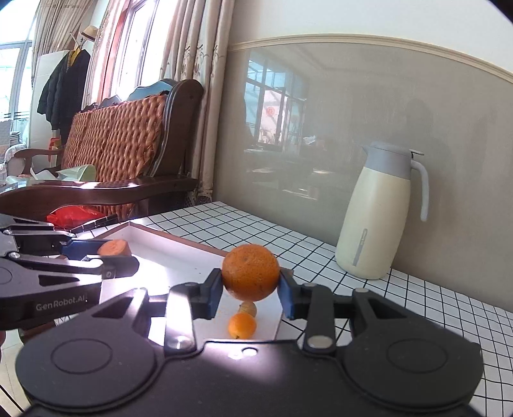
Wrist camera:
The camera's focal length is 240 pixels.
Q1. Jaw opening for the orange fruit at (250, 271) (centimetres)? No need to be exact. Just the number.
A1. 3

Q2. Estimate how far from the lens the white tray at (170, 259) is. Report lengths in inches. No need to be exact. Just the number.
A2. 16

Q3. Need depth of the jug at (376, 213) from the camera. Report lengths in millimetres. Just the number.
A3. 401

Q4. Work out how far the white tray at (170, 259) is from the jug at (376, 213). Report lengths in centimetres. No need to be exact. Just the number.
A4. 39

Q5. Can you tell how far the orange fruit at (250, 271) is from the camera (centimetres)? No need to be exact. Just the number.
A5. 13

